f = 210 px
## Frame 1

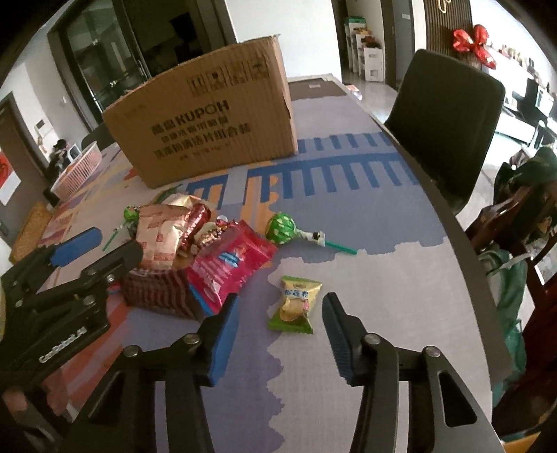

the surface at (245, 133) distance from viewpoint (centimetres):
21.9
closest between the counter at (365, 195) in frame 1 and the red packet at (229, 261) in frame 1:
red packet
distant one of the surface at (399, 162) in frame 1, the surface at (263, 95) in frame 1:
surface at (399, 162) in frame 1
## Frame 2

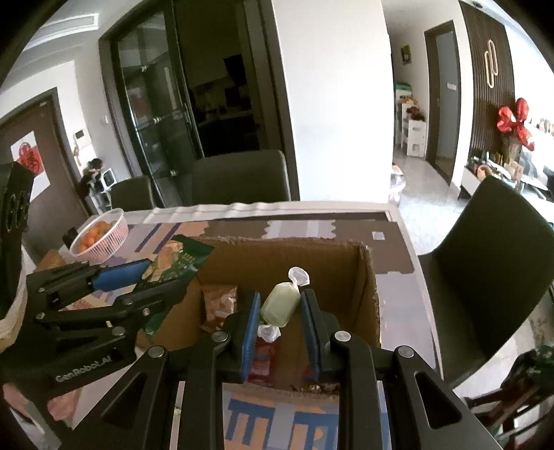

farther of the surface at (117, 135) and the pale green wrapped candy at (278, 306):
surface at (117, 135)
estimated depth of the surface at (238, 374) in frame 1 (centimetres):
12.7
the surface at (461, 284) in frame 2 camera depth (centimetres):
45.5
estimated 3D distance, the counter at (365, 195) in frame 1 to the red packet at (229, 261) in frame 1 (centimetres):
14.1
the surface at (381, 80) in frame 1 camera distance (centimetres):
238.7
